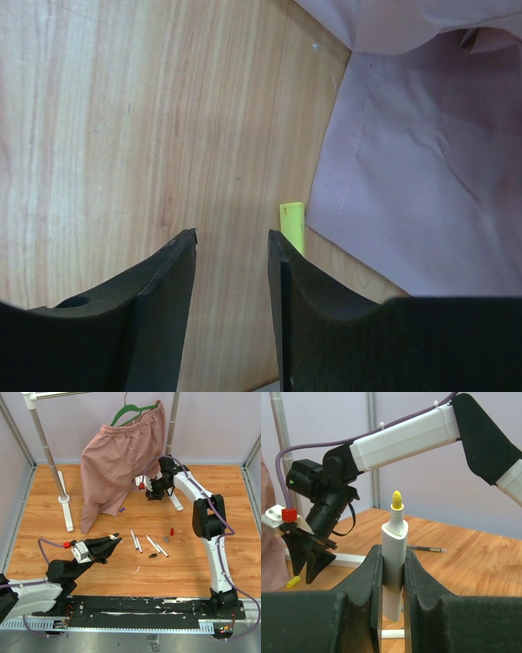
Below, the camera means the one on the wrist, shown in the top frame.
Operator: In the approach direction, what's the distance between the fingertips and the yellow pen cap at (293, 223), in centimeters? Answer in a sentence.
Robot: The fingertips would draw level with the yellow pen cap at (293, 223) after a forward move of 2.2 centimeters.
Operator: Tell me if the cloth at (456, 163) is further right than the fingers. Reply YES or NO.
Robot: YES
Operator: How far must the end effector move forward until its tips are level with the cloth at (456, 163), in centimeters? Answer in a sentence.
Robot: Along the gripper's pointing direction, the cloth at (456, 163) lies ahead of the fingertips by 6.0 centimeters.
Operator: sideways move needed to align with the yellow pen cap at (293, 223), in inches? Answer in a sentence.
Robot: The lateral offset of the yellow pen cap at (293, 223) from the gripper fingertips is 1.2 inches to the right.
